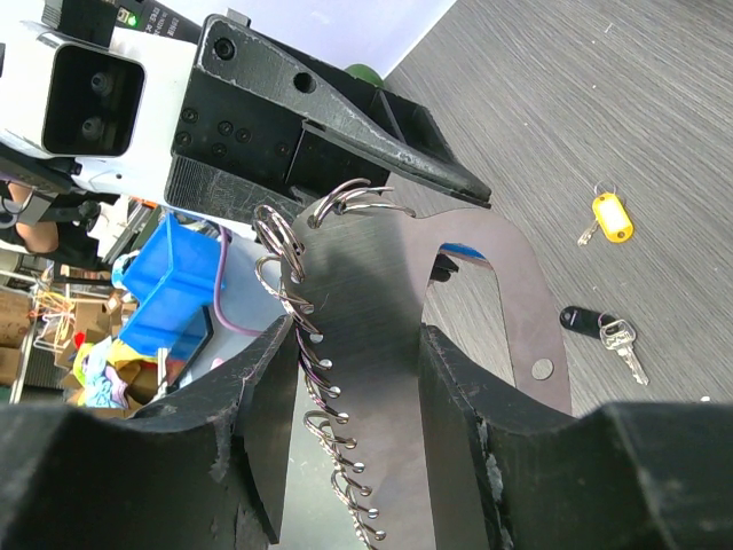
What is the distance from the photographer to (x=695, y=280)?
0.336 metres

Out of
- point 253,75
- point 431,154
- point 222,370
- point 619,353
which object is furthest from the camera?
point 619,353

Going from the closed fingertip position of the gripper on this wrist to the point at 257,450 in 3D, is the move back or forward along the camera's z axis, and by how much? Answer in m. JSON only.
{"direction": "back", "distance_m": 0.072}

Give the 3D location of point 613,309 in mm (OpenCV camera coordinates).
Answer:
(204, 29, 370)

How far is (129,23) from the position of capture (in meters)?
0.218

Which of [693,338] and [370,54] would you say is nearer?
[693,338]

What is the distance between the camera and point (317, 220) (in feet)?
0.447

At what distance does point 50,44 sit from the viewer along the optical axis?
5.96 inches

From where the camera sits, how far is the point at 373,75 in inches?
25.38

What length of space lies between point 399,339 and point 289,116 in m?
0.105

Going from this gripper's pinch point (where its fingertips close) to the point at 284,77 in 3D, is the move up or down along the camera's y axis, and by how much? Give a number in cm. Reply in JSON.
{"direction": "up", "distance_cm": 9.2}

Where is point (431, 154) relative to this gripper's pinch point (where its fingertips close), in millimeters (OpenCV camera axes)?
(30, -70, 43)

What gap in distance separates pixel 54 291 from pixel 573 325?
3.533 m

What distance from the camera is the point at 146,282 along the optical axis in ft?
3.013

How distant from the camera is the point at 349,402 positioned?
5.74 inches

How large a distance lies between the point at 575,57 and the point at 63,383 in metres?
3.365

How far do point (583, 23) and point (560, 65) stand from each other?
5.0 centimetres

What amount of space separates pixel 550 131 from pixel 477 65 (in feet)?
0.530

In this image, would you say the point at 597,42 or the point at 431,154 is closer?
the point at 431,154

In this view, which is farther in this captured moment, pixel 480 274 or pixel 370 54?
pixel 370 54

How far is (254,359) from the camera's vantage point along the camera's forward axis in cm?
10.3

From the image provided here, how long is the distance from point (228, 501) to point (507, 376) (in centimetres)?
38.6

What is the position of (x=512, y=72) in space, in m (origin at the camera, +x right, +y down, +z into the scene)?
(0.168, -0.235, 0.520)

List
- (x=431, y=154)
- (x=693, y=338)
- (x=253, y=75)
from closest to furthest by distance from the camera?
1. (x=253, y=75)
2. (x=431, y=154)
3. (x=693, y=338)

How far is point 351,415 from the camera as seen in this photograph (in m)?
0.147

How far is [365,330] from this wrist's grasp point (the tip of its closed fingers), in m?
0.008

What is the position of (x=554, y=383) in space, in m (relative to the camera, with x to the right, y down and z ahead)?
(0.063, 0.037, 0.150)
